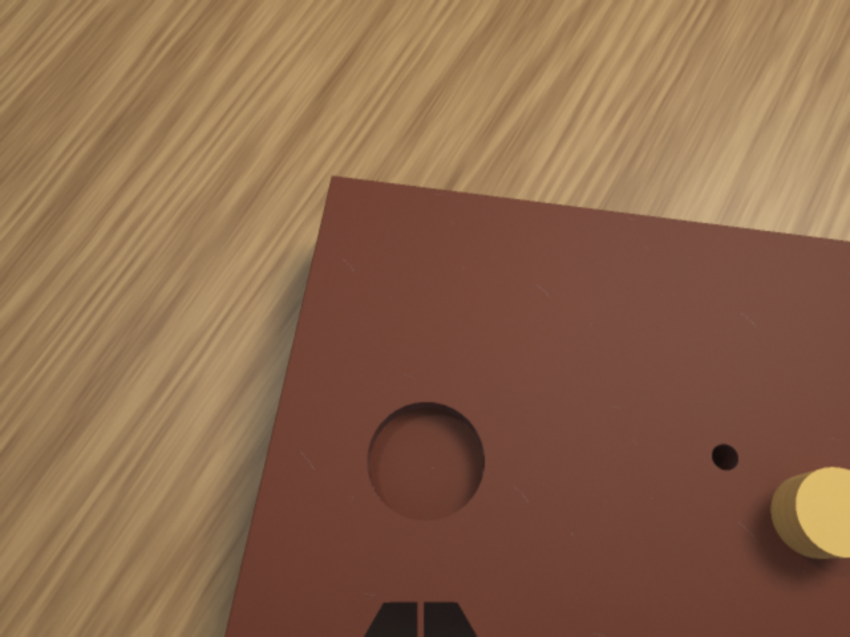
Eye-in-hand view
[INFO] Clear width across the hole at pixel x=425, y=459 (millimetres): 34
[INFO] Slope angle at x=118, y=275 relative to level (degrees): 0
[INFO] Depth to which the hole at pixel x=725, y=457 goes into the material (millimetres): 14
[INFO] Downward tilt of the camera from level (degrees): 70
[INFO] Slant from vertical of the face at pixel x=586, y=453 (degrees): 90
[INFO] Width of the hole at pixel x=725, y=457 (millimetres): 8
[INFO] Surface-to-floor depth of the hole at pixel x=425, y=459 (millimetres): 8
